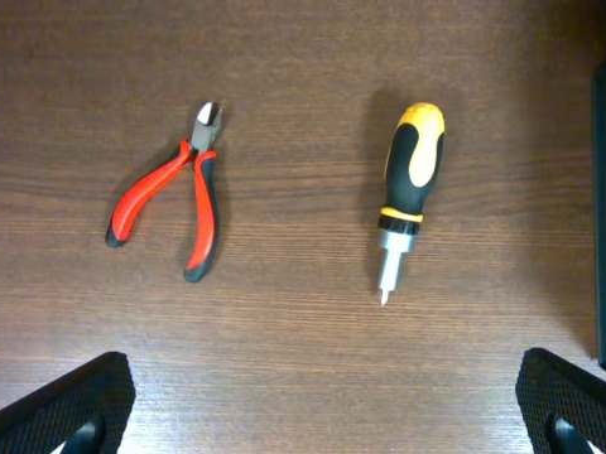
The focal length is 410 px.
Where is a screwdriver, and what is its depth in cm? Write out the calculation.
Location: (415, 151)
Edges: (381, 305), (426, 103)
Span in the image = sqrt((426 - 381)^2 + (305 - 103)^2) = 207 px
Physical span ≈ 12.3 cm
Depth = focal length * physical span / span in the image = 410 * 12.3 / 207 = 24.4 cm
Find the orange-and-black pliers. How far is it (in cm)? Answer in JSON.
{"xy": [196, 151], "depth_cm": 25.4}
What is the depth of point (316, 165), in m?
0.26
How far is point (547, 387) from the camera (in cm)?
8.4
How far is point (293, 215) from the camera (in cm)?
25.9
